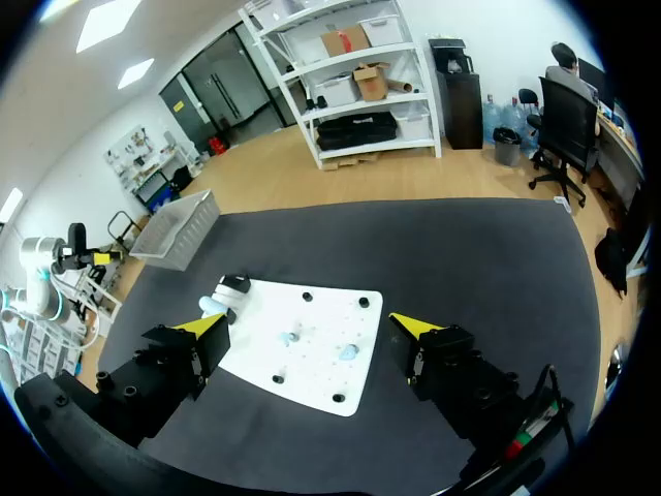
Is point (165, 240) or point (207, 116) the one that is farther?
point (207, 116)

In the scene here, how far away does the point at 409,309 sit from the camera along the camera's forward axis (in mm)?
242

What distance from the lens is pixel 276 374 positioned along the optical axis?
9.44 inches

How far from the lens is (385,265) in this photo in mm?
296

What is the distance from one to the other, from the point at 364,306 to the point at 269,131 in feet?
13.86

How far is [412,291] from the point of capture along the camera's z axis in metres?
0.26

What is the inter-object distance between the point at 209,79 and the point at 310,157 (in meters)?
2.96

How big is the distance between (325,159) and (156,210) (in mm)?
3191

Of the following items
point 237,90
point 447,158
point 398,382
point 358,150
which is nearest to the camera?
point 398,382

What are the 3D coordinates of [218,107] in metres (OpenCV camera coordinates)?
(-1.949, -2.658, 3.445)

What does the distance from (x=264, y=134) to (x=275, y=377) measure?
436.8cm

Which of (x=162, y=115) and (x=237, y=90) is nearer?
(x=237, y=90)

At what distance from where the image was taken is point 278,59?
2.27 m

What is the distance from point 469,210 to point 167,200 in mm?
4328

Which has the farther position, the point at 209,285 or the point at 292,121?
the point at 292,121

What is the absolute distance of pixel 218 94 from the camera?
3.20 m

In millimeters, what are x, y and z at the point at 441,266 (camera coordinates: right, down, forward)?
(168, 33, 259)

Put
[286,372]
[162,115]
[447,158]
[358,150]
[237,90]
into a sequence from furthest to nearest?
1. [162,115]
2. [237,90]
3. [358,150]
4. [447,158]
5. [286,372]

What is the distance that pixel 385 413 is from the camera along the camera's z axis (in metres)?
0.17

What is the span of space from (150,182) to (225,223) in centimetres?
424.2

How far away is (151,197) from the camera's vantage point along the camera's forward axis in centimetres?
317.9

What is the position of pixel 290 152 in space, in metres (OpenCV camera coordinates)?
(-0.335, -1.161, 2.680)

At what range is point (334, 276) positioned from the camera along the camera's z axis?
12.49 inches
